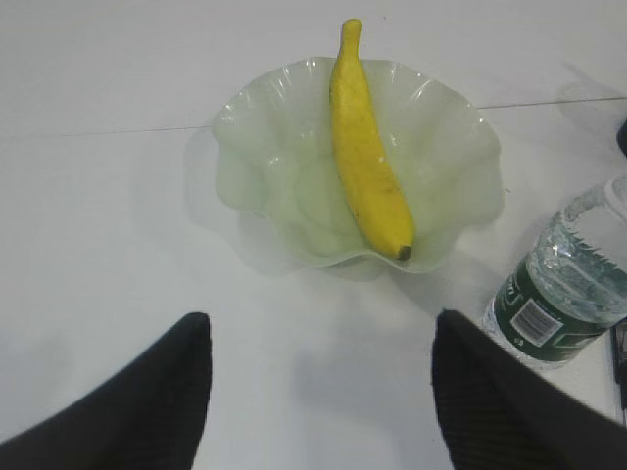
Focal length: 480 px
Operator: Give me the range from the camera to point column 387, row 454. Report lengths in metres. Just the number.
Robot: 0.278
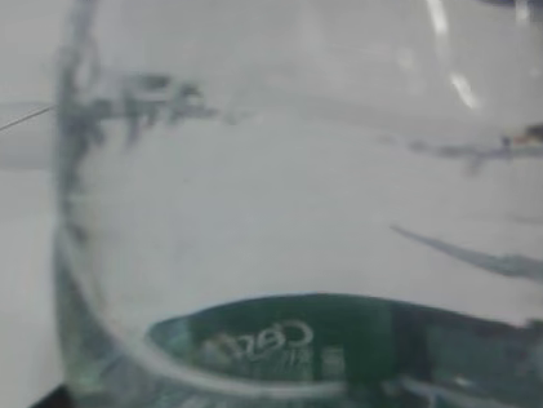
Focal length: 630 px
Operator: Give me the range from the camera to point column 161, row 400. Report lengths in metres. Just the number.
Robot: 0.098
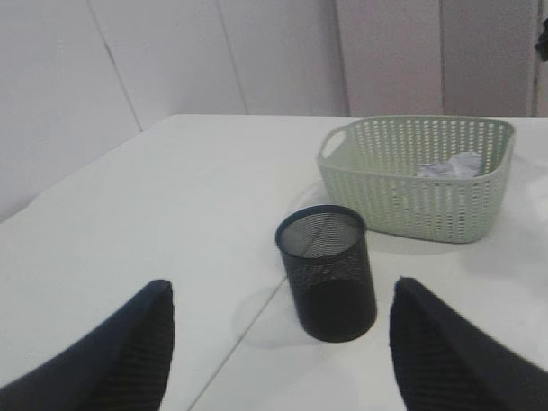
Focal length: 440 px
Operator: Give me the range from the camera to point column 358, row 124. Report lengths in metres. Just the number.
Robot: 0.614
